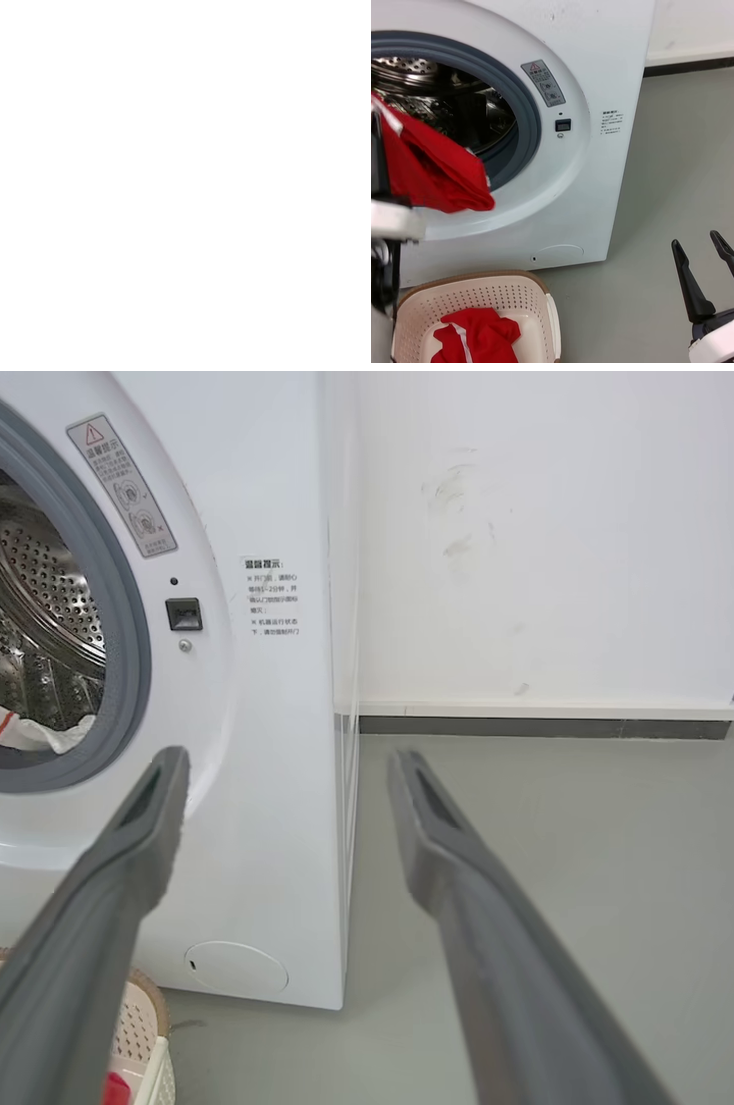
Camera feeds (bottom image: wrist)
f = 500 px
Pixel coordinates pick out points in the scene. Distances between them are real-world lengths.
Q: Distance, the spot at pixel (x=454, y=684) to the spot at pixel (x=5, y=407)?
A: About 84.0 cm
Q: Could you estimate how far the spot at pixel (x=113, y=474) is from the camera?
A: About 27.3 cm
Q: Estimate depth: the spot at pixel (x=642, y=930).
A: About 69.1 cm
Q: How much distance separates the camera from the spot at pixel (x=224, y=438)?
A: About 24.8 cm
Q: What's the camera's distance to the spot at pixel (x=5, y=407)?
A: About 25.0 cm
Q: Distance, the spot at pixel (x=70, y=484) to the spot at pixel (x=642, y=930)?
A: About 77.9 cm
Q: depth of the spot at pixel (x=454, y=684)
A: About 100.0 cm
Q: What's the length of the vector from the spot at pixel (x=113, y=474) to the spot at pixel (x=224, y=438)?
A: About 8.0 cm
